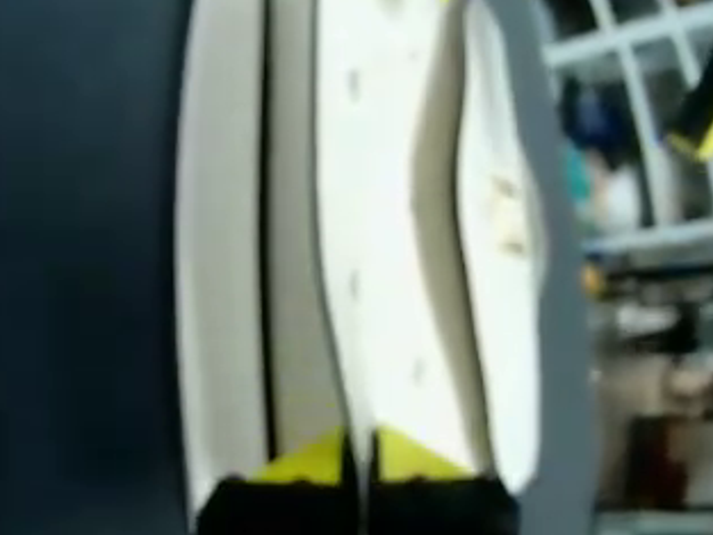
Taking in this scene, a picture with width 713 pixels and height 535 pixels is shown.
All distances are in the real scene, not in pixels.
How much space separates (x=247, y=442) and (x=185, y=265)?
2.12 inches

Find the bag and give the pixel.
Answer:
[370,226]

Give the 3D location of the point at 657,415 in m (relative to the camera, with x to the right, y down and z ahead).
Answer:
(2.532, 1.282, 3.404)

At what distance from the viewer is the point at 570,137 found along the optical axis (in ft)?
8.438

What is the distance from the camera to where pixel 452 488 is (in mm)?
77

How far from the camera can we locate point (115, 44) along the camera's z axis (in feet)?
0.375

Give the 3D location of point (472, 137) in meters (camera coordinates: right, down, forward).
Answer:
(0.038, -0.042, 0.151)

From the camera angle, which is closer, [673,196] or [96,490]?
[96,490]

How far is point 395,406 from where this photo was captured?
121mm

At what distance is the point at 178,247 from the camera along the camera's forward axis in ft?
0.417

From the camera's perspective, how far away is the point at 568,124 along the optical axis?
2579 mm

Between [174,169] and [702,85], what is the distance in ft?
0.547

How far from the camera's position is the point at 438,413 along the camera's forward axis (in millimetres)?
133

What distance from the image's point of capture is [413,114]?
132mm

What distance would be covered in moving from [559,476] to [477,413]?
28.2 cm

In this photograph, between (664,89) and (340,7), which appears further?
(664,89)

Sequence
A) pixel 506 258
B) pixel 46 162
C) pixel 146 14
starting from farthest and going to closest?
pixel 506 258
pixel 146 14
pixel 46 162

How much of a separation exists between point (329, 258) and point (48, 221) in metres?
0.069
